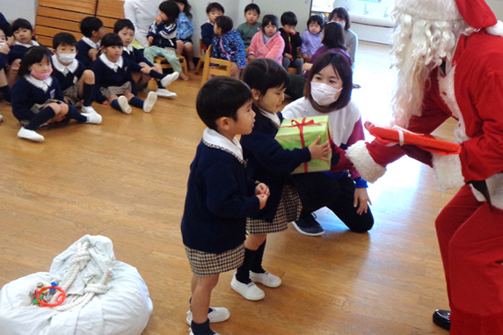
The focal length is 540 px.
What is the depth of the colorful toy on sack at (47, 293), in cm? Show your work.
Endpoints: (31, 294), (66, 294)
Real size ≈ 12.1 cm
Apparent size = 66 - 31 = 35 px
Distance = focal length × real size / apparent size = 540 × 12.1 / 35 = 186.7 cm
